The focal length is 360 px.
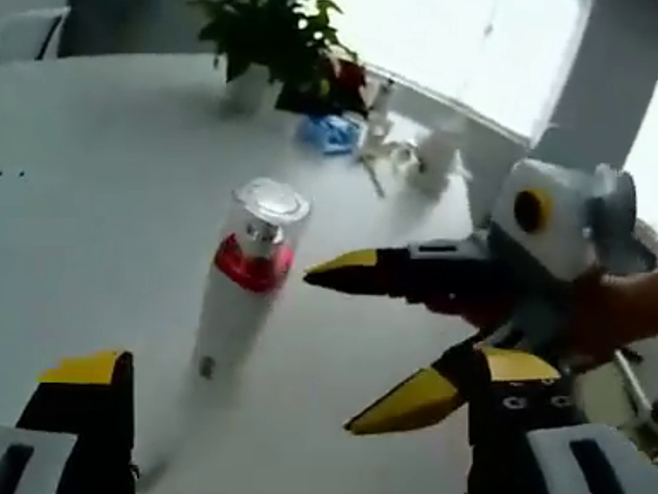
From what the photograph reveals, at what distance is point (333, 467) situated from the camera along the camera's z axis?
24.0cm

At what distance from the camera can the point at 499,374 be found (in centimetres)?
9.9

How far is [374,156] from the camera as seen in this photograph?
87.9 cm

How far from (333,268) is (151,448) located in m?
0.175

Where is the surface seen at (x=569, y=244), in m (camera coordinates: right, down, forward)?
(0.128, 0.003, 0.162)

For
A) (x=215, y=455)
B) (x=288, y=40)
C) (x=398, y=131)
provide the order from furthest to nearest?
(x=398, y=131)
(x=288, y=40)
(x=215, y=455)

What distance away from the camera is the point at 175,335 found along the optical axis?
280mm

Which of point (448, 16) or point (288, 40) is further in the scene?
point (448, 16)

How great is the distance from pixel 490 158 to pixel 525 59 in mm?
657

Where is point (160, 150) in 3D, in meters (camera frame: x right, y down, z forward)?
(-0.269, -0.151, 0.519)

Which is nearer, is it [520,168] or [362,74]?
[520,168]

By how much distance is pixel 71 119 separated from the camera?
0.482 meters

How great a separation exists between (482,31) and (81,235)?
7.281 feet

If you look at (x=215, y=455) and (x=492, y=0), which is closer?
(x=215, y=455)

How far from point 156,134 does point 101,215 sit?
264 millimetres

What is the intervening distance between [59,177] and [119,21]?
272.5 centimetres

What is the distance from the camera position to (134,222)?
14.34 inches

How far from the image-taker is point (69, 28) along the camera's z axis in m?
2.139

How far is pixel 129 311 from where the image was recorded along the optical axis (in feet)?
0.902

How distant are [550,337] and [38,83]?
93.9 cm

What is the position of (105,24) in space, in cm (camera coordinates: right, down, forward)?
(-179.3, -176.3, 210.8)

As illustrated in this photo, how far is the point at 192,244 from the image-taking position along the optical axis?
1.245 ft

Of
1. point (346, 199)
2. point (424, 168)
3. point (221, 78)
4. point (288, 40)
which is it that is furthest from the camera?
point (221, 78)
